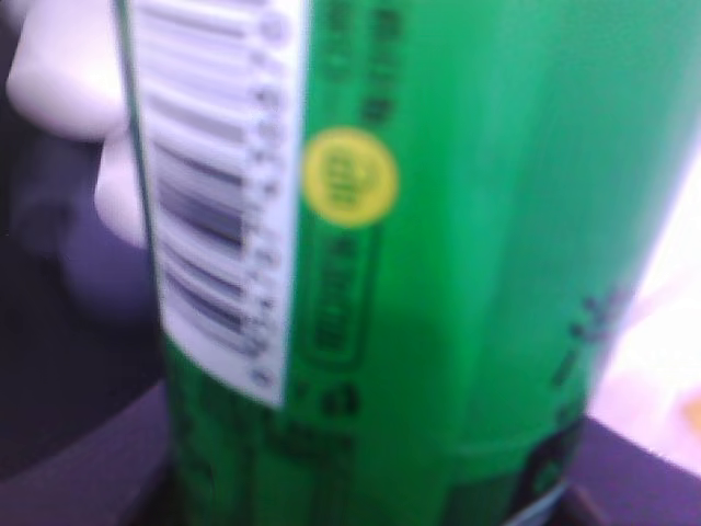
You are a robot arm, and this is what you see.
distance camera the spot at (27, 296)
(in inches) 12.6 in, roughly.
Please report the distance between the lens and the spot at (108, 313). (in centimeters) I'd estimate 33.3 cm.
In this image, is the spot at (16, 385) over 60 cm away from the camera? nope
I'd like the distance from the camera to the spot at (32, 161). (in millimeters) Close to 347 mm.
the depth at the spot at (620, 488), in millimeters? It's roughly 64 mm from the lens.
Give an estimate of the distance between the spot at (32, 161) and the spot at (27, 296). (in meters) ~0.089 m
